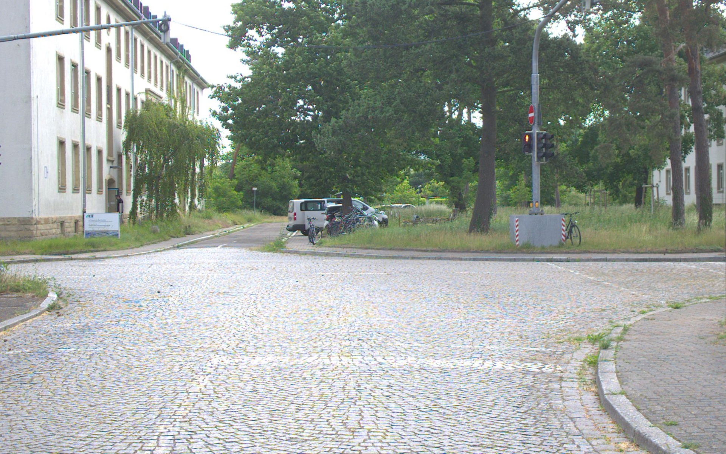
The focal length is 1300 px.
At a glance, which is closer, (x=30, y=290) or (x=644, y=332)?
(x=644, y=332)

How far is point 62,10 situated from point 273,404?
147 feet

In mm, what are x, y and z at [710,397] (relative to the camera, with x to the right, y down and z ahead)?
(2656, 1321, 9834)

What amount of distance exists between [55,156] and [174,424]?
4253 cm

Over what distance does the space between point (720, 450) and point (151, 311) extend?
39.5ft

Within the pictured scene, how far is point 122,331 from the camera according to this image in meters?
15.8

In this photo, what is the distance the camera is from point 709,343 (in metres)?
13.6

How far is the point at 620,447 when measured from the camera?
8491mm

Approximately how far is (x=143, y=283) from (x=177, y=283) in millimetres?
713

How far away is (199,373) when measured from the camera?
460 inches

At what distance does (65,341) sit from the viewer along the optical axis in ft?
49.7

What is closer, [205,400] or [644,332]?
[205,400]

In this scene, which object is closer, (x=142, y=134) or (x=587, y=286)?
(x=587, y=286)

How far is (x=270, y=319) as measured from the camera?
17.1 metres

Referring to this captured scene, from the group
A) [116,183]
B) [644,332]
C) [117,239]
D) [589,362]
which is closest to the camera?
[589,362]

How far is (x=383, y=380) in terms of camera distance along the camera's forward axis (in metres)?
11.4

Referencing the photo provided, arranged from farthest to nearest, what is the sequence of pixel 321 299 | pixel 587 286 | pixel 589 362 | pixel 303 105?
pixel 303 105 > pixel 587 286 > pixel 321 299 > pixel 589 362

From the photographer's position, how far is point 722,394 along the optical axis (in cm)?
1000

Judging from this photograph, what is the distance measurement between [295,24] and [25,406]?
49299 millimetres

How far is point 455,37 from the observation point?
4419 cm

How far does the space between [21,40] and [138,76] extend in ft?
106

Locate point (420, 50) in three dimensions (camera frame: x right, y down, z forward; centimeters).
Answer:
(200, -573, 4352)

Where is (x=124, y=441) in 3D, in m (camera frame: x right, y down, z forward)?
(-1.54, 1.42, 8.44)
